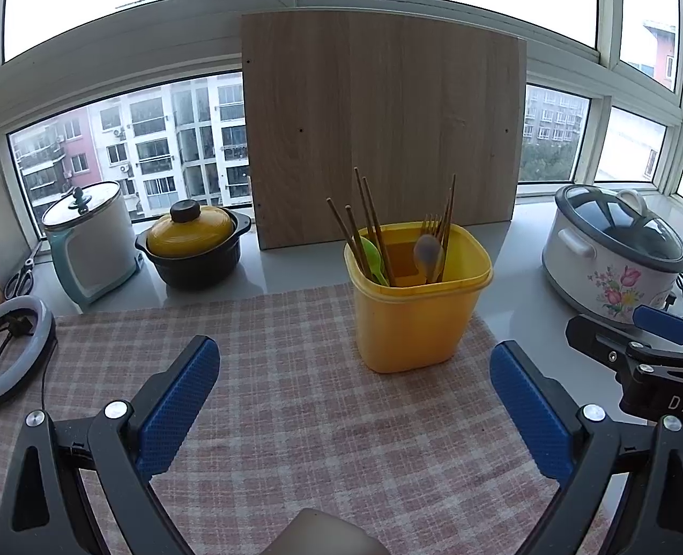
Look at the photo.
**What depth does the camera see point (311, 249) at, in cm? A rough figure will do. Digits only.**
59

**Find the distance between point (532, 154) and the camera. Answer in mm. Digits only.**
756

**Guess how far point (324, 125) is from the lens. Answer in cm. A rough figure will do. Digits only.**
50

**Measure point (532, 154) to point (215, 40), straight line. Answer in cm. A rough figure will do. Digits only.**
82

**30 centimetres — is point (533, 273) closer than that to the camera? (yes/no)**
no

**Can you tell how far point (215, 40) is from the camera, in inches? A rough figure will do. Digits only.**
16

